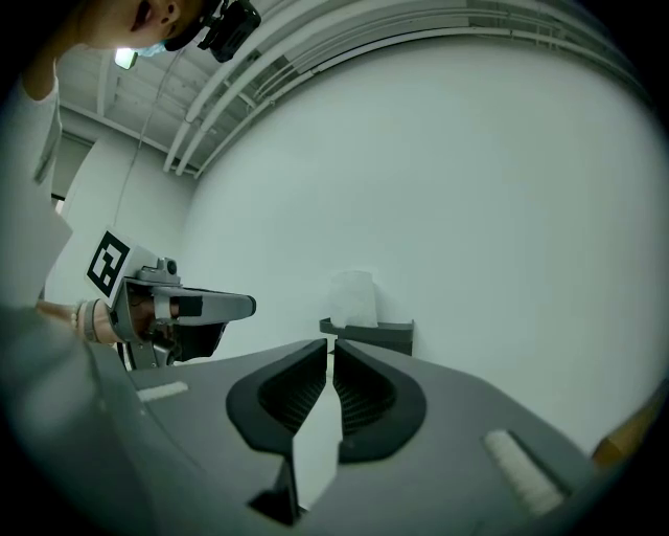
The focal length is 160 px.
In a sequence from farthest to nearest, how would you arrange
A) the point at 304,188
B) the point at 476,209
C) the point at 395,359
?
the point at 304,188 → the point at 476,209 → the point at 395,359

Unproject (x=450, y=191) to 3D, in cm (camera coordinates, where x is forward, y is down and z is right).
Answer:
(26.5, -14.9, 23.9)

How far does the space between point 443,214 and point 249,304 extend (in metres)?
0.353

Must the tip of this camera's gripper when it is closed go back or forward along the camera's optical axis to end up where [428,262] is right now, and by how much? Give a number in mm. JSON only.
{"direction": "forward", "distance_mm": 165}

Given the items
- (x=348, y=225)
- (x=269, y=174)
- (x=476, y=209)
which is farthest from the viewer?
(x=269, y=174)

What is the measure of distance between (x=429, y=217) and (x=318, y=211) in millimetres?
285

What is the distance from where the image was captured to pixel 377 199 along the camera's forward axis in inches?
13.77

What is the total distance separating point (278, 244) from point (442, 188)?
1.547 ft

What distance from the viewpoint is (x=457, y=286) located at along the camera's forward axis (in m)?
0.236

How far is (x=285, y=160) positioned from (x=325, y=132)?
0.202 meters

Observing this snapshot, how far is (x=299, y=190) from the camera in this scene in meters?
0.497

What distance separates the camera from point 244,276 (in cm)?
56.5

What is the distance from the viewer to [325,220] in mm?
416

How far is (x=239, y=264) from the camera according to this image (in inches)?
23.50

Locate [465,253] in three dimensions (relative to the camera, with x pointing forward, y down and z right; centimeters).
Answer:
(23.7, -1.7, 23.9)

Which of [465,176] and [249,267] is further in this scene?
[249,267]

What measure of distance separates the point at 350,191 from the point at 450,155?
259 millimetres

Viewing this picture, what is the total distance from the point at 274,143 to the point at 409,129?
0.686 metres

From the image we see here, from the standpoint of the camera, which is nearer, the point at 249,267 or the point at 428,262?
the point at 428,262

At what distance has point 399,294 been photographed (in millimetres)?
289

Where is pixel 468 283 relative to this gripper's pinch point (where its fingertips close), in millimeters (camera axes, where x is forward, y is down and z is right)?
(120, -18, 244)

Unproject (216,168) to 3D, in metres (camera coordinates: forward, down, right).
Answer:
(1.250, -0.975, -1.195)

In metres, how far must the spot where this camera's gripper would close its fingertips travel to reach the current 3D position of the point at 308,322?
0.294

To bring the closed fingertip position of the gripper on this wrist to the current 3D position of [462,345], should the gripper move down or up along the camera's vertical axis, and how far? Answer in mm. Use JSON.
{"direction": "down", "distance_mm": 90}

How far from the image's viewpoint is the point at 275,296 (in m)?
0.455

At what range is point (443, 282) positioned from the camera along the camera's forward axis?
0.821ft

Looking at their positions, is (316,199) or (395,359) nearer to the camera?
(395,359)
